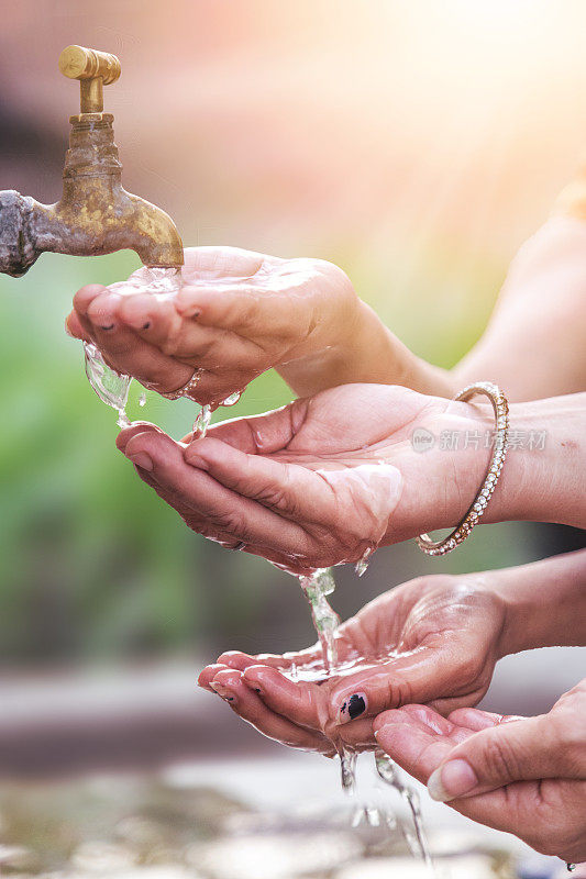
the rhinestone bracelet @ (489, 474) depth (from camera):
58.5 centimeters
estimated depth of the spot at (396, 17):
68.1 centimeters
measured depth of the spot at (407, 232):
73.1 centimeters
